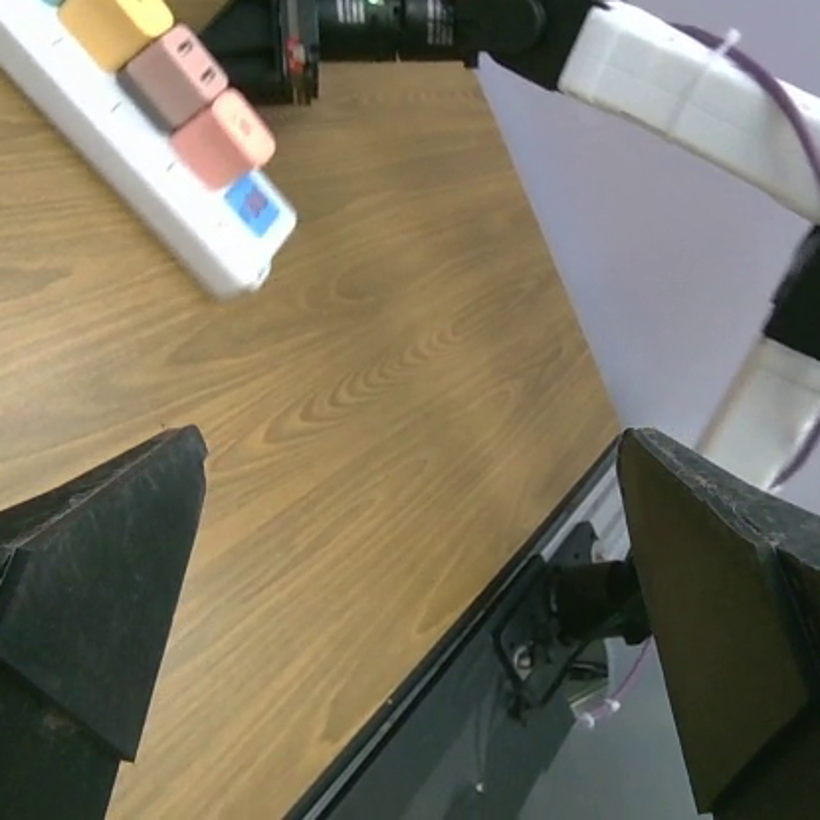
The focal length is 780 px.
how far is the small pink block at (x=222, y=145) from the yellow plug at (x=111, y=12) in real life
around 0.086 metres
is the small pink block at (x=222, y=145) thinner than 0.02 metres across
no
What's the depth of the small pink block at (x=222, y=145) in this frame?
around 0.444 metres
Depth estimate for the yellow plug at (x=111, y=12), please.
around 0.402 metres
